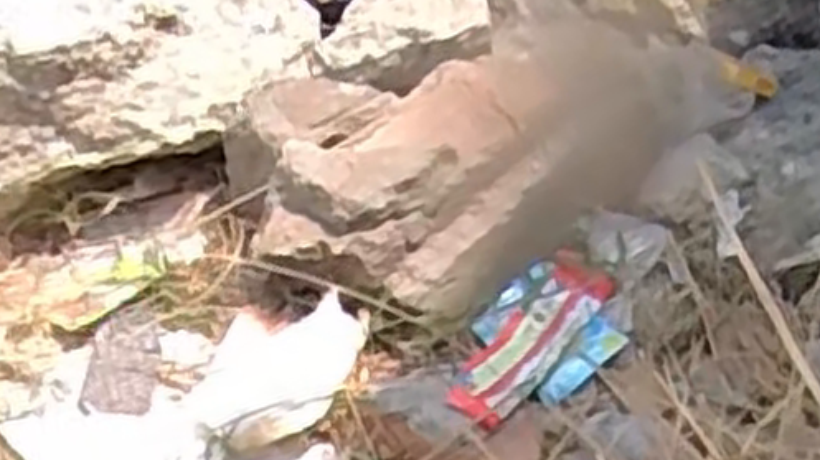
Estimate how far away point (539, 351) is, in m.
1.024
